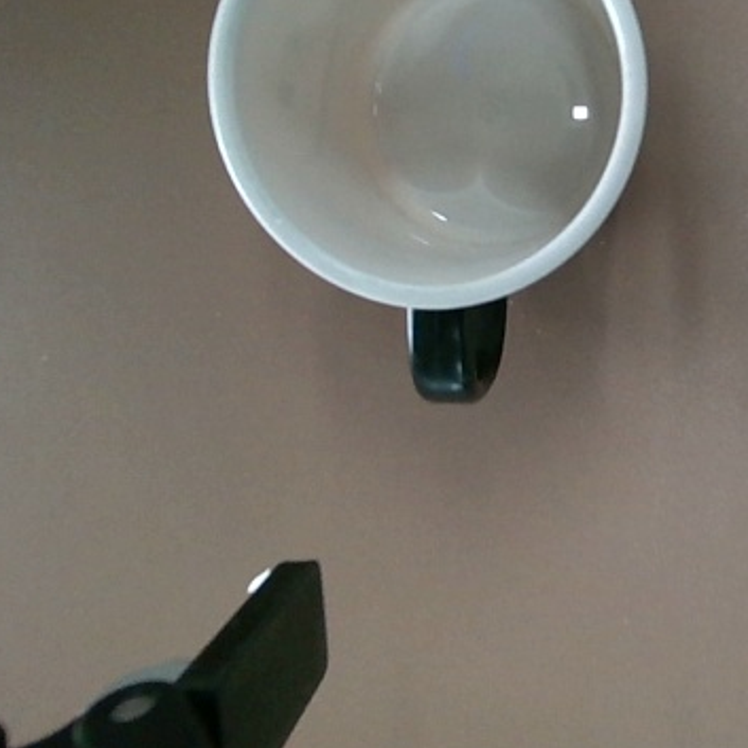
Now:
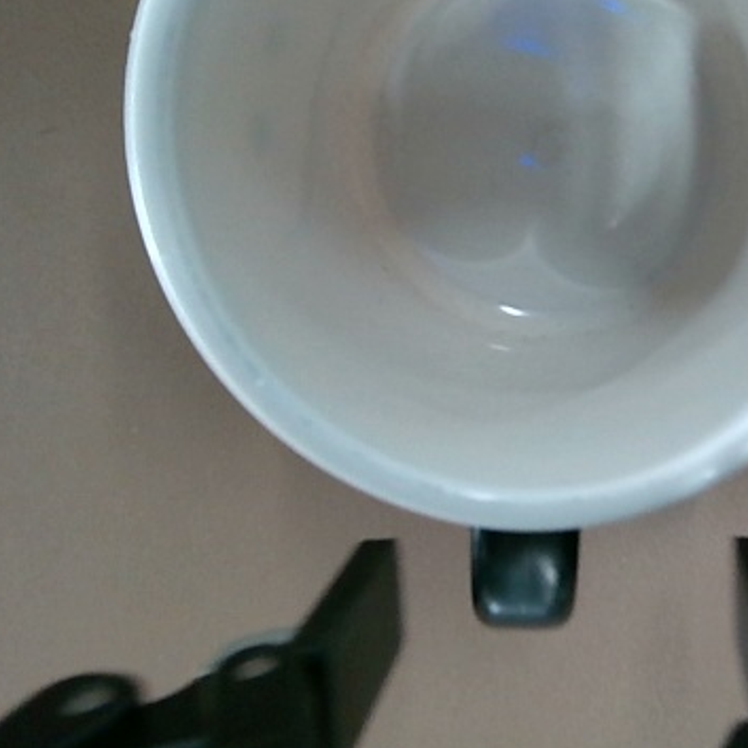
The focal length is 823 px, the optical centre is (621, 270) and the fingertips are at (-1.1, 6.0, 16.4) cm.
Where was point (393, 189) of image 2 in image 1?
[383, 145]
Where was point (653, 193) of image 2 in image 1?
[565, 144]
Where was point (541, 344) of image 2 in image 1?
[485, 246]
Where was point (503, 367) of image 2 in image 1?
[452, 252]
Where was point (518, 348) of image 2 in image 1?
[467, 247]
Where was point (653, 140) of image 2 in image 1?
[564, 104]
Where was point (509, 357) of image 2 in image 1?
[459, 249]
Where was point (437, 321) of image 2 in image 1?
[413, 230]
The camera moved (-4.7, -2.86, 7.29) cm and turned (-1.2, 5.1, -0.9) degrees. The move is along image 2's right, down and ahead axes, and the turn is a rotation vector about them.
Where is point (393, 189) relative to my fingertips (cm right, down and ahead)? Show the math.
Match in image 1: (383, 145)
Lens distortion: small
Without the rotation = (383, 145) rotated by (1.2, -5.1, 0.9) degrees = (303, 119)
Shift in x = 303 - 393 = -90 px
Pixels from centre = 303 - 621 = -318 px
Depth = (focal length * move right - pixels from centre * move ahead) / shift = (823 * (-4.7) - (-318) * 7.29) / (-90) = (-3868.1 - (-2318.22)) / (-90) = -1549.88 / (-90) = 17.2 cm
Right of the camera = (x - centre x) * depth / focal length = (393 - 621) * 17.2 / 823 = -4.8 cm
Down from the camera = (y - centre y) * depth / focal length = (189 - 270) * 17.2 / 823 = -1.7 cm
Offset = (right, down, depth) - fingertips = (-4.8, -1.7, 17.2) - (-1.1, 6.0, 16.4) = (-3.7, -7.7, 0.8) cm
Between the fingers? no
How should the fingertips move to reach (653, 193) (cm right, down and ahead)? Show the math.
Match in image 1: (565, 144)
Lens distortion: small
Without the rotation = (565, 144) rotated by (1.2, -5.1, 0.9) degrees = (493, 123)
Shift in x = 493 - 653 = -160 px
Pixels from centre = 493 - 621 = -128 px
Depth = (focal length * move right - pixels from centre * move ahead) / shift = (823 * (-4.7) - (-128) * 7.29) / (-160) = (-3868.1 - (-933.12)) / (-160) = -2934.98 / (-160) = 18.3 cm
Right of the camera = (x - centre x) * depth / focal length = (653 - 621) * 18.3 / 823 = 0.7 cm
Down from the camera = (y - centre y) * depth / focal length = (193 - 270) * 18.3 / 823 = -1.7 cm
Offset = (right, down, depth) - fingertips = (0.7, -1.7, 18.3) - (-1.1, 6.0, 16.4) = (1.8, -7.7, 1.9) cm
Between the fingers? no
